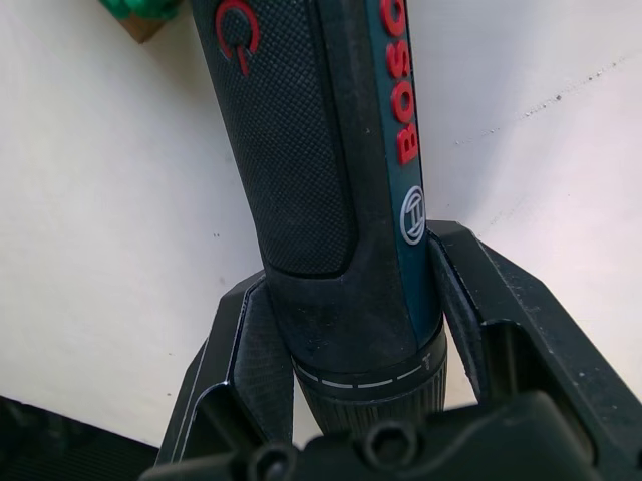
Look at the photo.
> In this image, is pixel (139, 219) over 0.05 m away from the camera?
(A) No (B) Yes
B
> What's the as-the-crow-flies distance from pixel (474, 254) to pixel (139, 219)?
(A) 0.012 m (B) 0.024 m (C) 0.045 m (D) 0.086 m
D
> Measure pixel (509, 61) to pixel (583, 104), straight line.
0.019 m
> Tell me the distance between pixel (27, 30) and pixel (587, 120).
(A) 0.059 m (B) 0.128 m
B
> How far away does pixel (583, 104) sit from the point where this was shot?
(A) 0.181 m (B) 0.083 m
B
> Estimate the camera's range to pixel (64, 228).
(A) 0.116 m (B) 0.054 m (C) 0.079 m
A
